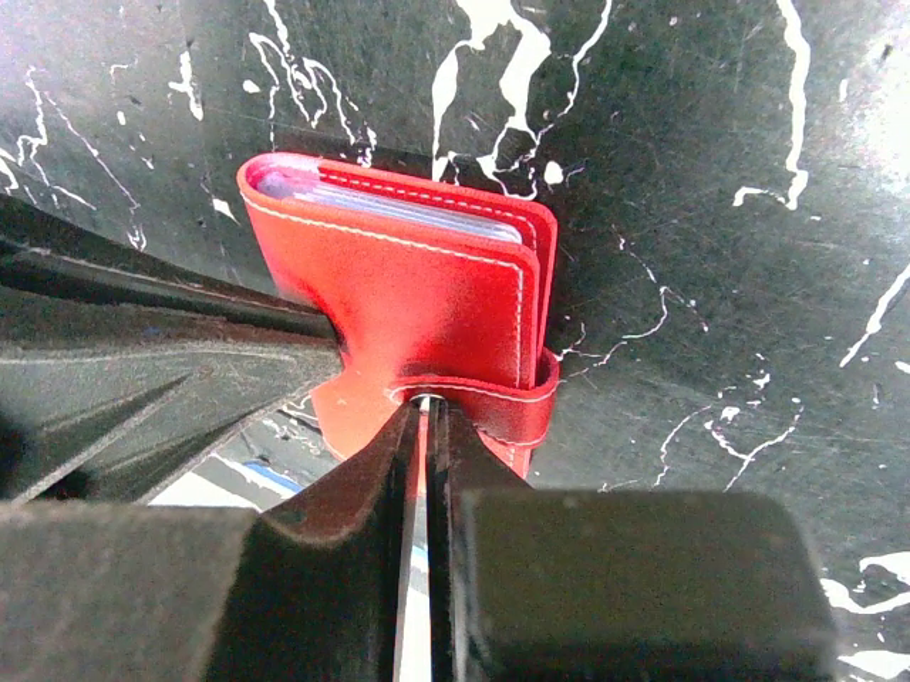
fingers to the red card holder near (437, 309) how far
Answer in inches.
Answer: 1.4 inches
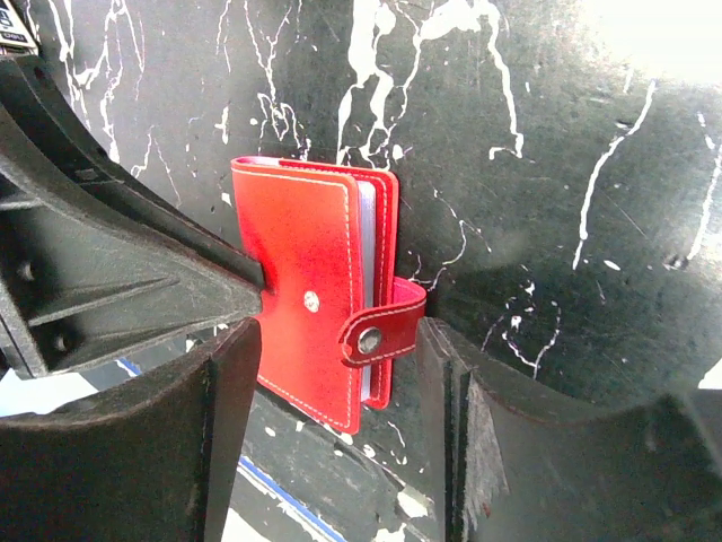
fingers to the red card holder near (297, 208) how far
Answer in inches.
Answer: 1.8 inches
